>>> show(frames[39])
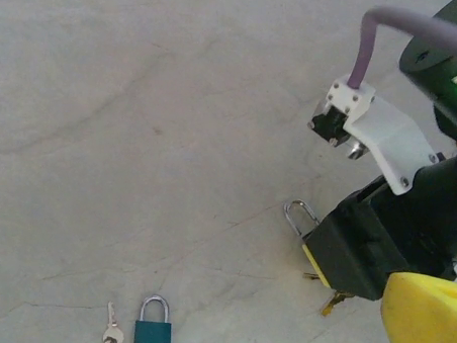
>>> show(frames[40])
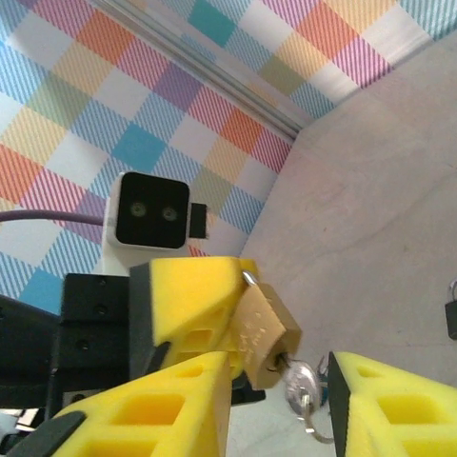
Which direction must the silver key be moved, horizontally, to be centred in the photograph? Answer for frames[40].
left
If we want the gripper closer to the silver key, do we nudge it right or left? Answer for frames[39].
left
